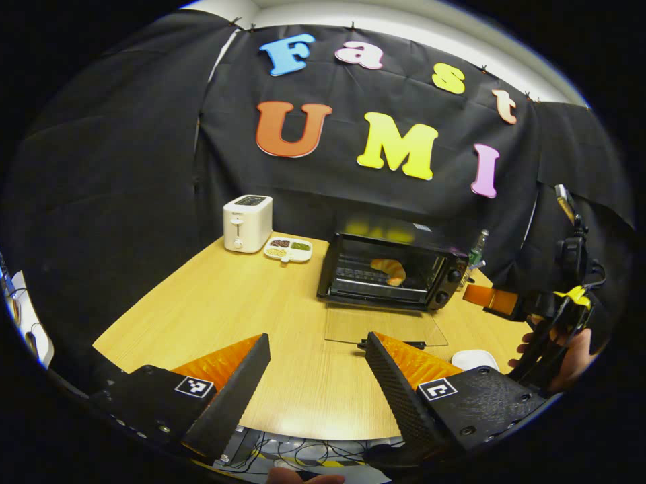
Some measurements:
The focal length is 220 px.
Input: depth check: the white dish at (474, 359) vs the white toaster at (247, 223), which is farther
Output: the white toaster
Input: Work out how far the black electric oven at (390, 269) is from the camera's viewpoint.
Output: 0.502 m
Input: How far are the white dish at (474, 359) and the white toaster at (247, 223) from each other?
Output: 0.659 m
Input: How far into the scene is point (496, 171), counting from the camera?
Output: 0.712 m
Input: Could you estimate how much farther point (368, 198) is from the camera than point (342, 335)?
Output: 0.450 m
Input: What's the camera depth reading for the divided snack dish at (288, 249)?
Output: 0.638 m
